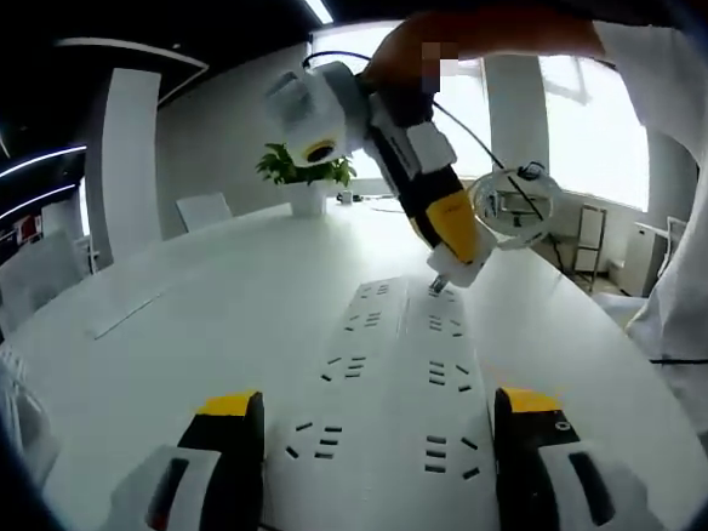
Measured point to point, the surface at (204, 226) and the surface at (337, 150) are 1.3 m apart.
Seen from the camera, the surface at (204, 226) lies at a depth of 1.2 m.
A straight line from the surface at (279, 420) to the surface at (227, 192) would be 2.9 m long.
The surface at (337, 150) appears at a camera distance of 0.2 m.
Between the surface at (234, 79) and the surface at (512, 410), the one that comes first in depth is the surface at (512, 410).
